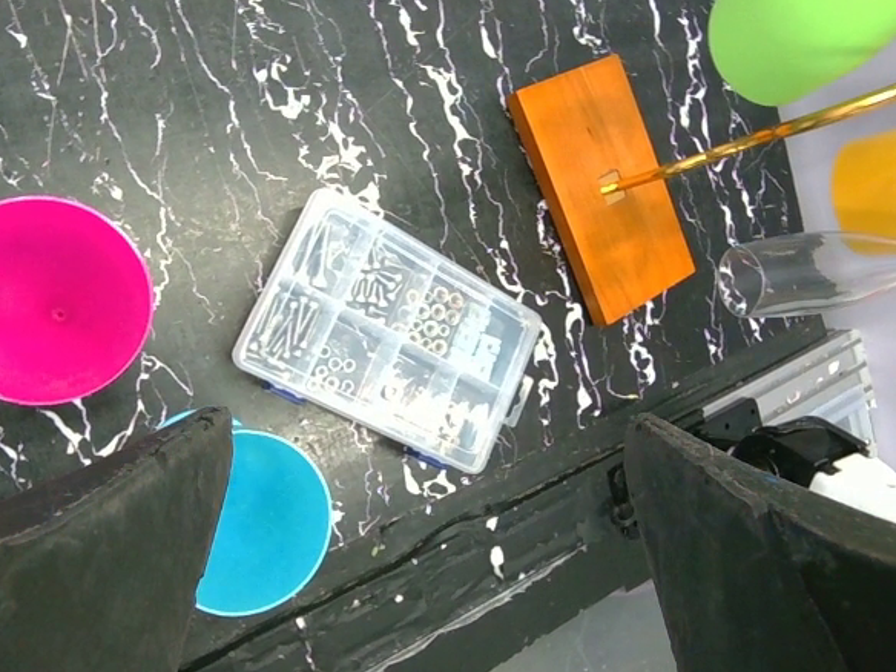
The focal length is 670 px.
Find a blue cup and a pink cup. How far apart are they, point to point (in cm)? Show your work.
Blue cup: pixel (273, 523), depth ≈ 34.5 cm
Pink cup: pixel (34, 283), depth ≈ 32.4 cm
Gap across the image ≈ 16.8 cm
Depth gap = 34.5 − 32.4 = 2.1 cm
Distance = √(gap across the image² + depth gap²) = √(16.8² + 2.1²) = 16.9 cm
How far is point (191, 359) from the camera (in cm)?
44.6
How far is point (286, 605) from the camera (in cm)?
48.2
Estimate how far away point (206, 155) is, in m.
0.451
